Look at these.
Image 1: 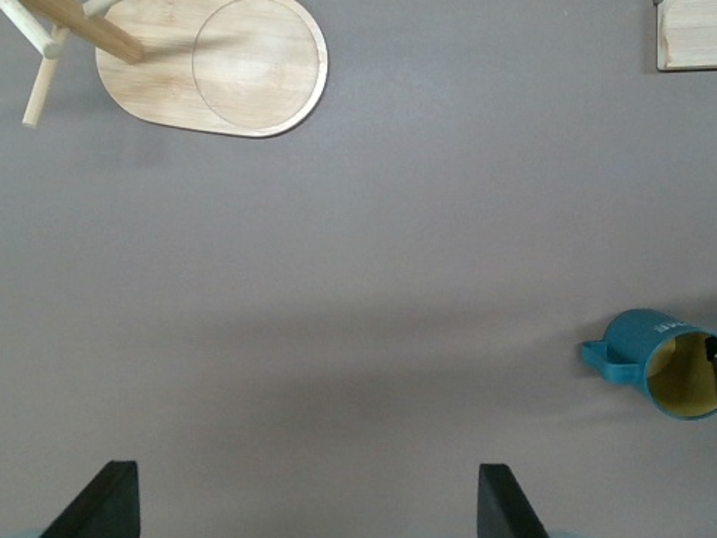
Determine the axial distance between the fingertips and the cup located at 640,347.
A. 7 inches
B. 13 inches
B.
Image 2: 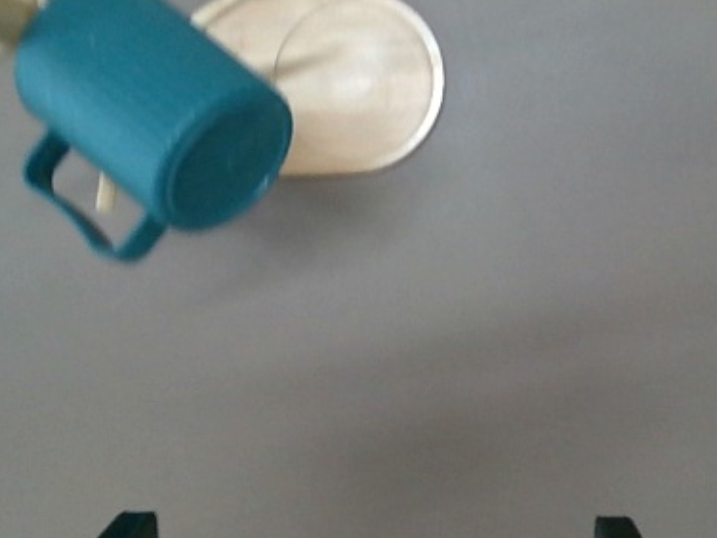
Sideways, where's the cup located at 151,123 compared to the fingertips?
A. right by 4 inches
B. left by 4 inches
B.
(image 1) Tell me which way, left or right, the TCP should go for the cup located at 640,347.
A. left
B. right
B.
